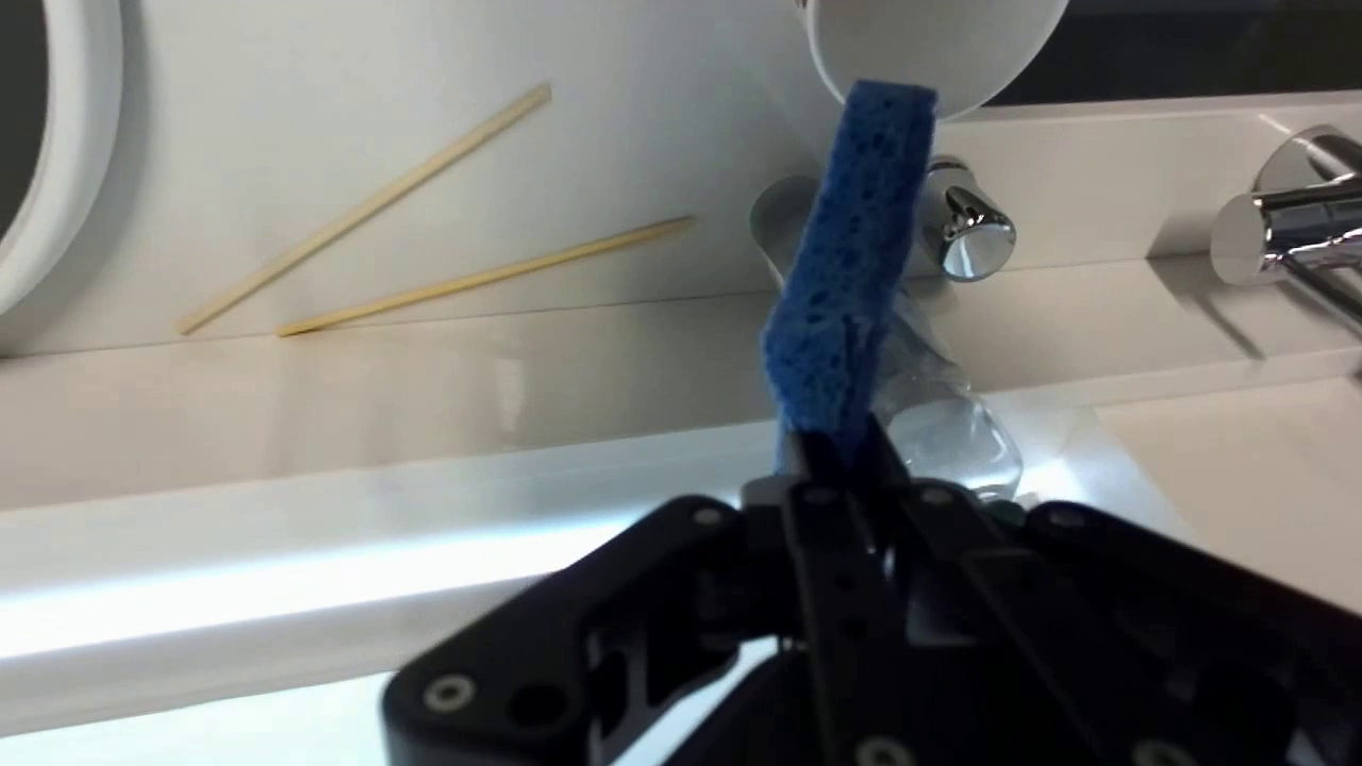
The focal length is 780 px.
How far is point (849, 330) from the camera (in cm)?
15.4
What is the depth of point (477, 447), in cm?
36.0
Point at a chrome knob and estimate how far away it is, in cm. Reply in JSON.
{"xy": [966, 232], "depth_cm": 38.3}
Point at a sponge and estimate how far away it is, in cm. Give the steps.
Pixel: (830, 317)
Edge pixels: (797, 255), (900, 279)
Size in the image = sqrt((900 - 797)**2 + (279 - 255)**2) = 106 px
Physical size ~ 2.2 cm
Distance = focal length * physical size / size in the image = 780 * 2.2 / 106 = 16.2 cm
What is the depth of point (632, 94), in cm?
35.8
